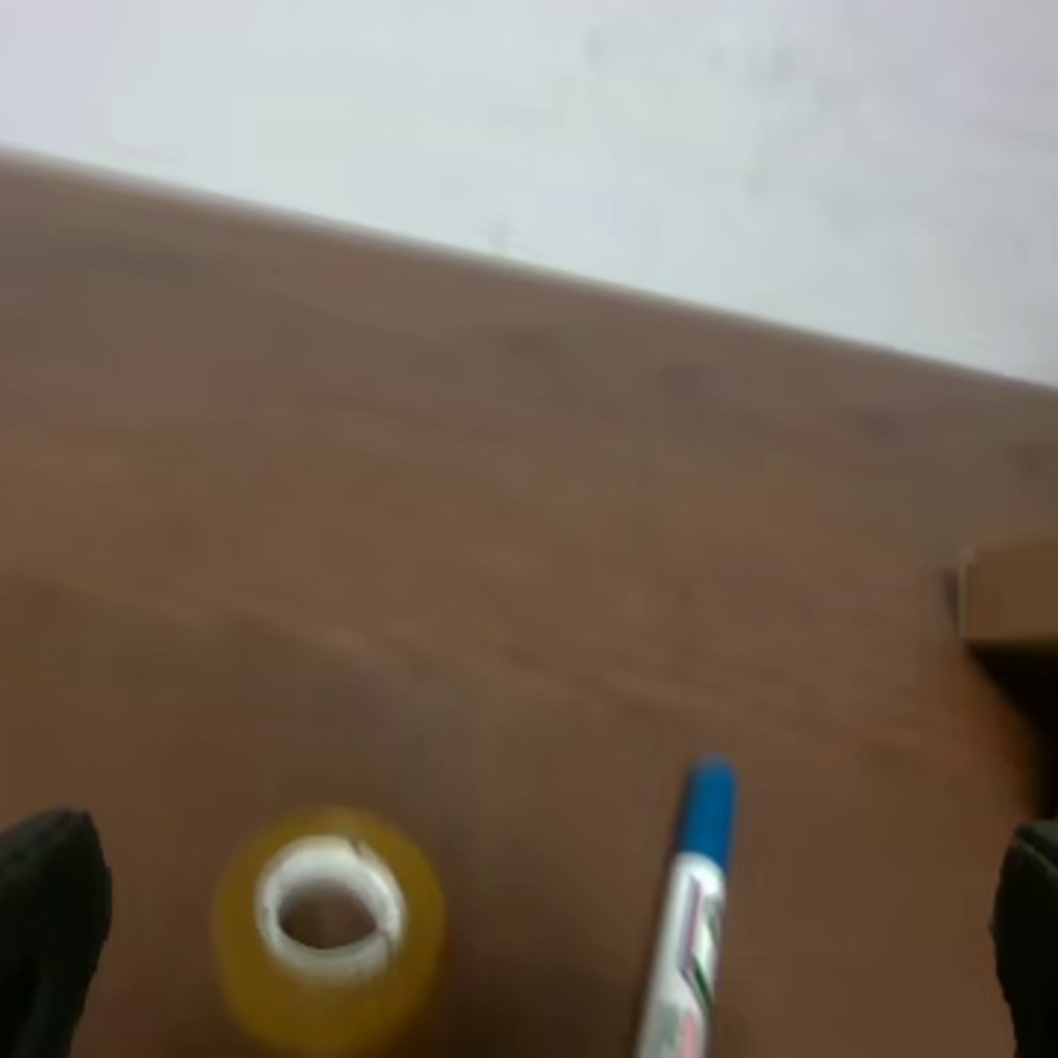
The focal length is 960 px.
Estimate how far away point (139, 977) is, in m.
0.225
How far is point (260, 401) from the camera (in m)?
0.427
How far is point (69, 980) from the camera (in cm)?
9.1
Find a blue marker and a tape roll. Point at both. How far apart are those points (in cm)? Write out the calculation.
Blue marker: at (674, 1000), depth ≈ 22.9 cm
Tape roll: at (330, 897), depth ≈ 24.6 cm
Offset in the image plane ≈ 8.9 cm
Depth offset = 24.6 - 22.9 = 1.7 cm
Straight-line distance = sqrt(offset in the image plane^2 + depth offset^2) = sqrt(8.9^2 + 1.7^2) = 9.1 cm
